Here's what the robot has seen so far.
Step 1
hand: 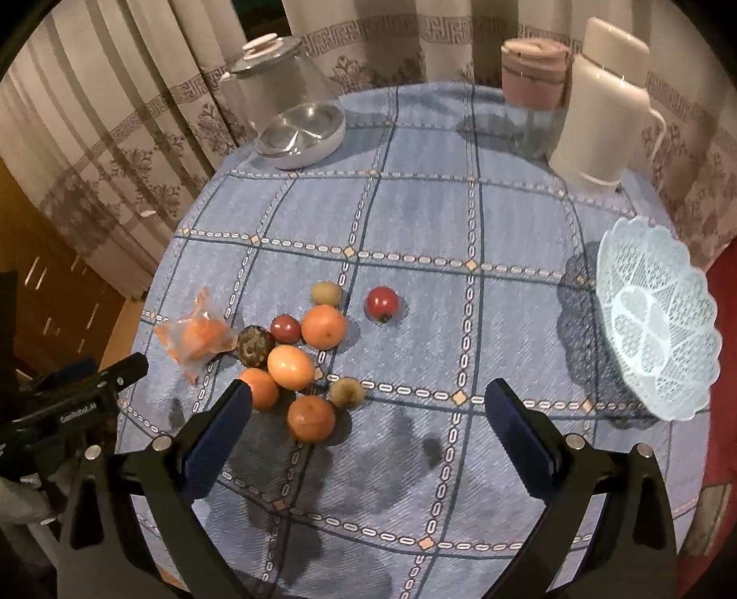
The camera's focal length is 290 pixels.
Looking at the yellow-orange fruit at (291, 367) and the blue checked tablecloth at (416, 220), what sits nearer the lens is the yellow-orange fruit.
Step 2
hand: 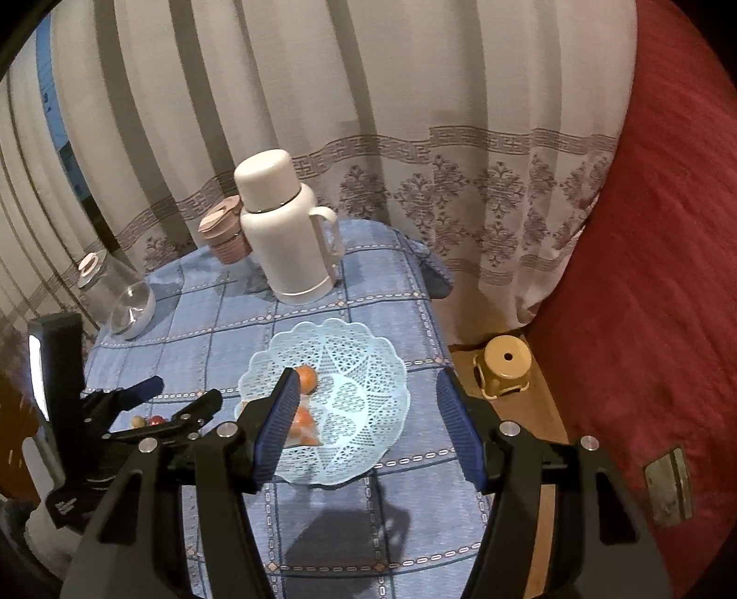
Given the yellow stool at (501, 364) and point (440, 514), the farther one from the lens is the yellow stool at (501, 364).
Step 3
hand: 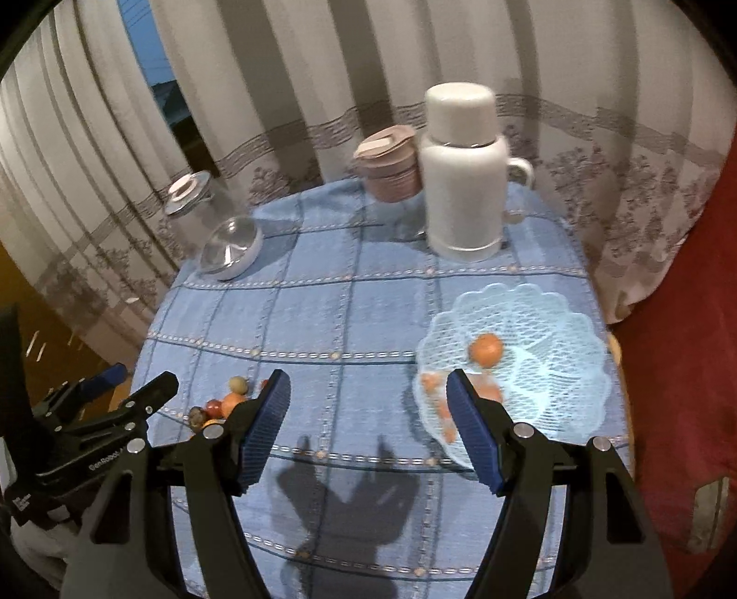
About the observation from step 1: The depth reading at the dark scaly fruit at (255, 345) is 23cm.
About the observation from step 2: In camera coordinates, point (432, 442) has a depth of 31cm.
